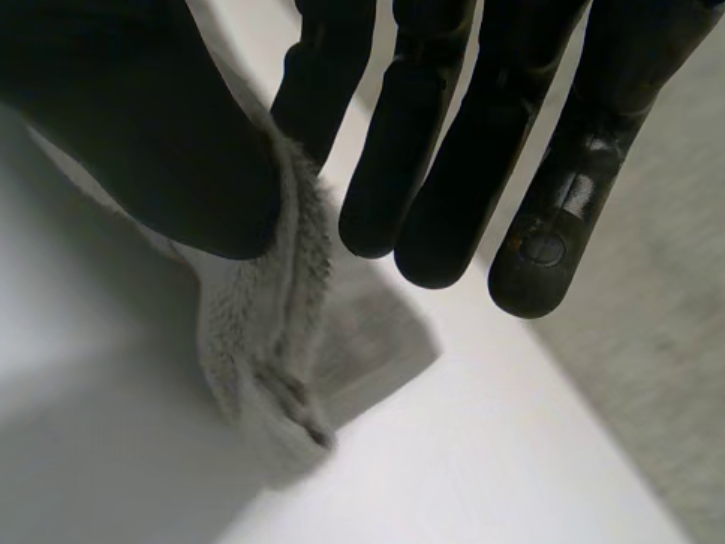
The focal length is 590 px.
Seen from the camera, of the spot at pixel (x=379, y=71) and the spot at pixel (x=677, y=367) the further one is the spot at pixel (x=379, y=71).
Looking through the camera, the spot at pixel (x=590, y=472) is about 56.2 cm away.
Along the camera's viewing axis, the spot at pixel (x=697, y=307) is 60.3 cm out.
